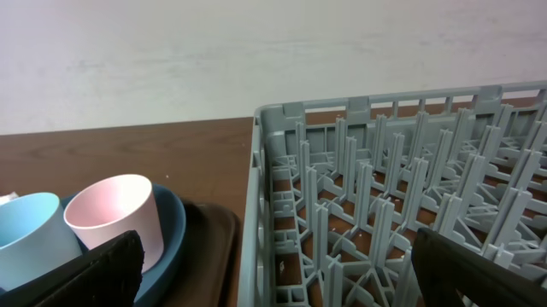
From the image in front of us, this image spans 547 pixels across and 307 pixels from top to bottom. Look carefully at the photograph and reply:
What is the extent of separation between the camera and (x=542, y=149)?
0.357m

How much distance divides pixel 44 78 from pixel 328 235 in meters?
0.665

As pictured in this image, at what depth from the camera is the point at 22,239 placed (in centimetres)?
21.9

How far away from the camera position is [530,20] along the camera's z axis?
0.516m

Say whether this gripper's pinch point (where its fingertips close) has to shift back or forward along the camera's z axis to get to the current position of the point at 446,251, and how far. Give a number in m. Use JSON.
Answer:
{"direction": "back", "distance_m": 0.017}

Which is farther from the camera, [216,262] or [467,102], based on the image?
[467,102]

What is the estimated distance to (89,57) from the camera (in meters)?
0.561

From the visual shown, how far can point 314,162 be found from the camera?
420mm

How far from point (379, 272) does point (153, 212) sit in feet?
0.723

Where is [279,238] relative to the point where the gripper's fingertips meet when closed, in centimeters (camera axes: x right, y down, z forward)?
(0.9, 5.8, 20.2)

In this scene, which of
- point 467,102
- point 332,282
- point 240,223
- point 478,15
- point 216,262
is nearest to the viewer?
point 332,282

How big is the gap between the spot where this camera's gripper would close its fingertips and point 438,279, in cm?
5.2

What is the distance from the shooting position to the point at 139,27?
53.2cm

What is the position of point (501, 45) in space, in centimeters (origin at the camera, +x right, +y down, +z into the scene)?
(44.9, -20.9, 53.6)

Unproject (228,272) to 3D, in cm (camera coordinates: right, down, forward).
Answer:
(-4.3, 12.2, 28.0)

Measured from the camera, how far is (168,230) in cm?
30.6

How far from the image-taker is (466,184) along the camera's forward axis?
0.291 meters

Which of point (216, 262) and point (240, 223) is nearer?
point (216, 262)

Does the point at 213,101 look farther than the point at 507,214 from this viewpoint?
Yes

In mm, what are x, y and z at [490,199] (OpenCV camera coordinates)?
(260, 56, 326)

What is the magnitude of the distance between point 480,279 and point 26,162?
0.698m

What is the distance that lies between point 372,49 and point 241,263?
506mm

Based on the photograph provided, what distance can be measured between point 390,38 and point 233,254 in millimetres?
485

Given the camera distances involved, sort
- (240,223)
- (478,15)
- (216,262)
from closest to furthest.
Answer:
1. (216,262)
2. (240,223)
3. (478,15)

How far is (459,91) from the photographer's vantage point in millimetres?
375

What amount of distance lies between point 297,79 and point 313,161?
22.2 centimetres

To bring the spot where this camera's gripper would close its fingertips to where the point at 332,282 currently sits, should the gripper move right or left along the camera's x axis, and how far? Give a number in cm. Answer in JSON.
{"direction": "right", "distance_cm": 4.4}
